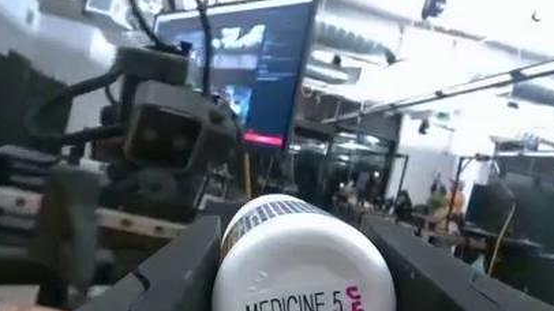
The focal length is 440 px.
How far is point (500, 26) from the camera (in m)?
4.12
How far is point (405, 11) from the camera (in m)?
4.28
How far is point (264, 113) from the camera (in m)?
0.95
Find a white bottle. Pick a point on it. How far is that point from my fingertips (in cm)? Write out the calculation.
Where the fingertips would meet: pixel (297, 231), depth ≈ 10.9 cm
White bottle: pixel (304, 306), depth ≈ 8.0 cm
Forward = object depth − fingertip depth = 8.0 − 10.9 = -2.9 cm
Right of the fingertips ≈ -0.1 cm
Down from the fingertips ≈ 0.9 cm
Distance = √(forward² + right² + down²) = √((-2.9)² + (-0.1)² + 0.9²) = 3.0 cm
